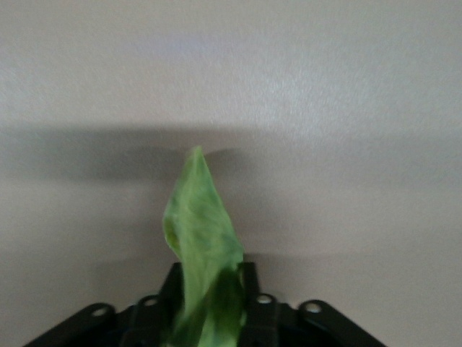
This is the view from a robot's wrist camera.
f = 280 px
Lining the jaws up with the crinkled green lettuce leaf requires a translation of 0.01 meters to the left and 0.04 meters up.
